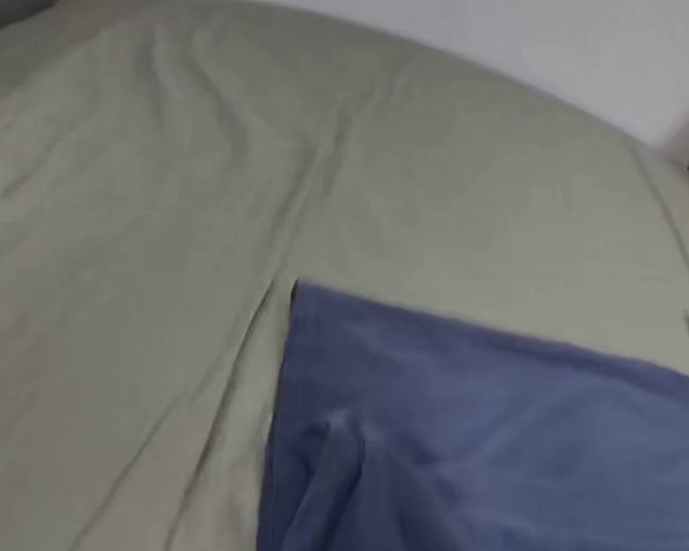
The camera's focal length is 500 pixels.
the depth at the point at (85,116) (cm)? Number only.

44.3

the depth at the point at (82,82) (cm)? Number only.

49.9

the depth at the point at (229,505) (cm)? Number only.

21.3

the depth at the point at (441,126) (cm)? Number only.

63.0

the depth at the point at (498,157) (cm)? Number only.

61.3

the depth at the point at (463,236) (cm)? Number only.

44.1

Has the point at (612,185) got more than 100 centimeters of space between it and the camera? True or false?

False

